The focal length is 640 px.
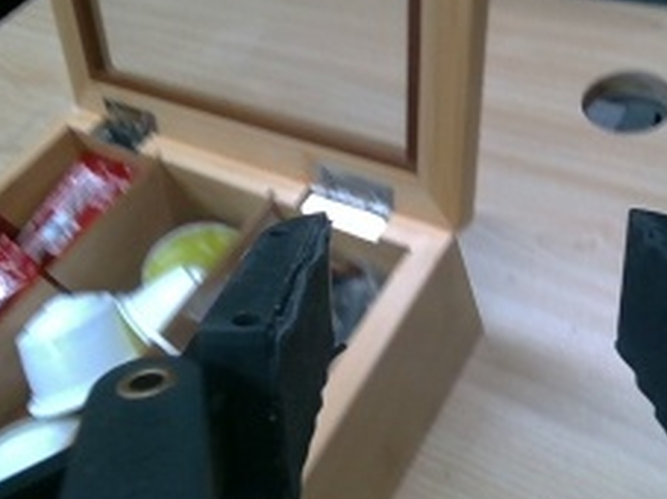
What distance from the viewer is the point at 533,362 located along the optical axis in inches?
10.36

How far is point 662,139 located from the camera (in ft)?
1.003

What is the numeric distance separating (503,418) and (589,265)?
0.265 feet

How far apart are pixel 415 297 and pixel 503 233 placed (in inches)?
4.25

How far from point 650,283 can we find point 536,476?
177mm

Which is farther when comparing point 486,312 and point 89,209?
point 89,209

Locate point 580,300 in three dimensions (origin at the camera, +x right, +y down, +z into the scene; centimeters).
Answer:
(10.9, 2.3, 27.2)

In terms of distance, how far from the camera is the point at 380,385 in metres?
0.215

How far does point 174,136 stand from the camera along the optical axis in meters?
0.303

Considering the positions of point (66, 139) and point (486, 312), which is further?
point (66, 139)

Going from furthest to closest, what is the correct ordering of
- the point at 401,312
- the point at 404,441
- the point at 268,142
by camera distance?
1. the point at 268,142
2. the point at 404,441
3. the point at 401,312

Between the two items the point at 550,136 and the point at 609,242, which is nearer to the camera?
the point at 609,242

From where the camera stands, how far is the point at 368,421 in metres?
0.215

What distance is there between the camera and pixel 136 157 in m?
0.315

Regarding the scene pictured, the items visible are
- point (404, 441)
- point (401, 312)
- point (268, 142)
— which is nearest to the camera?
point (401, 312)

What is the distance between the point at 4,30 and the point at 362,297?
503mm

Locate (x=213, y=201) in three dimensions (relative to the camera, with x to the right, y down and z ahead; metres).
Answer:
(-0.053, -0.022, 0.296)

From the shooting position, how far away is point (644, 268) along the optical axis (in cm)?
8.6

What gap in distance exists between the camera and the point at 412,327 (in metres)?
0.221

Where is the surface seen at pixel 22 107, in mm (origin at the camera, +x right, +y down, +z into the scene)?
(-230, -108, 509)

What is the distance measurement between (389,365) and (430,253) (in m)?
0.041

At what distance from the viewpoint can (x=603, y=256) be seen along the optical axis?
27.9 cm

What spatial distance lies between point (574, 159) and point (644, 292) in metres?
0.250
